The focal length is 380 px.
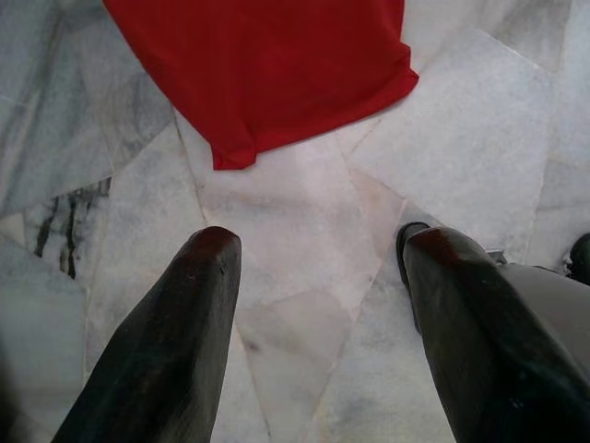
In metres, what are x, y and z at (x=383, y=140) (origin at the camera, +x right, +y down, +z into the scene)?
(0.145, -0.133, 0.618)

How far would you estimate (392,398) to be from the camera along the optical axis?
2.068ft

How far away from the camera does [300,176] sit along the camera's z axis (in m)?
0.635

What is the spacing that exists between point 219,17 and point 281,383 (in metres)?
0.566

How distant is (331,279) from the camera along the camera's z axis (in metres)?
0.634

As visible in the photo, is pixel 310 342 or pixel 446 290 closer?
pixel 446 290

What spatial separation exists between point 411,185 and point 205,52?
0.374 meters

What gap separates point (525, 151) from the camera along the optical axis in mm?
595

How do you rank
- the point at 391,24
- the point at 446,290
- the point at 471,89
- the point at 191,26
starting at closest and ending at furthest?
the point at 446,290 → the point at 191,26 → the point at 391,24 → the point at 471,89

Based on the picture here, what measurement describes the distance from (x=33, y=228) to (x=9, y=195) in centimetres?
7.8

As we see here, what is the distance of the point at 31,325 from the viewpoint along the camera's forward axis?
716mm

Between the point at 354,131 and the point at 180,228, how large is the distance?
34.7cm

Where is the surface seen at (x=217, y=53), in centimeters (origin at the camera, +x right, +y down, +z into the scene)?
(-9.4, -19.7, 43.8)

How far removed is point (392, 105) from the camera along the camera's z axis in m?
0.614

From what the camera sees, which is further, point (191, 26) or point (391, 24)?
point (391, 24)

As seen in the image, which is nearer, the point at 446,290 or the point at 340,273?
the point at 446,290

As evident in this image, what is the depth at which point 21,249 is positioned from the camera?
2.314ft

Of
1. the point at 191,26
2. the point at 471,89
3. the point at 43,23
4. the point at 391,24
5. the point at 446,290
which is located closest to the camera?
the point at 446,290

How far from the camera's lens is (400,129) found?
2.015 ft

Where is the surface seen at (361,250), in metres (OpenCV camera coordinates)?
(0.109, 0.049, 0.627)

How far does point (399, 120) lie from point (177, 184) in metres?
0.398

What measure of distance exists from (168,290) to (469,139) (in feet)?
2.079

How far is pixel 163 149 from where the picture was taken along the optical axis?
2.173 feet
